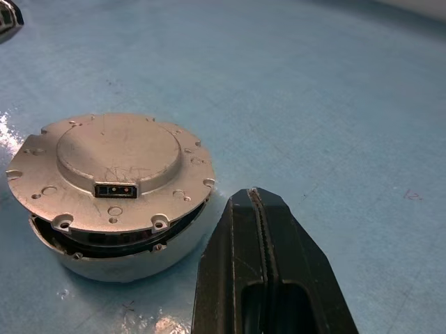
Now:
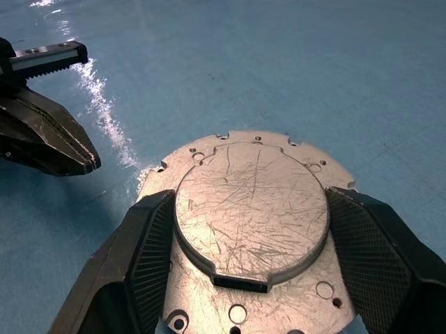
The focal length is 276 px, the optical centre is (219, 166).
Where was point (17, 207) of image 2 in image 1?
out of view
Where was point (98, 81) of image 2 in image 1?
out of view
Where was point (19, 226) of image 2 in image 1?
out of view
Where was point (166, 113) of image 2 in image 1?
[65, 117]
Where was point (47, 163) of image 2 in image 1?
out of view
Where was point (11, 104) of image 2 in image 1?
out of view
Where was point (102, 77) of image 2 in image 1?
out of view
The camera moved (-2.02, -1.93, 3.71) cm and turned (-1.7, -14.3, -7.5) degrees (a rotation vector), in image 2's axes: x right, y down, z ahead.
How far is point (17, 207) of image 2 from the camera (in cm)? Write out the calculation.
Match in image 1: out of view, so can't triangulate
Depth ≈ 15.7 cm
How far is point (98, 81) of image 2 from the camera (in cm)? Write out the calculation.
Match in image 1: out of view, so can't triangulate
Depth ≈ 24.5 cm
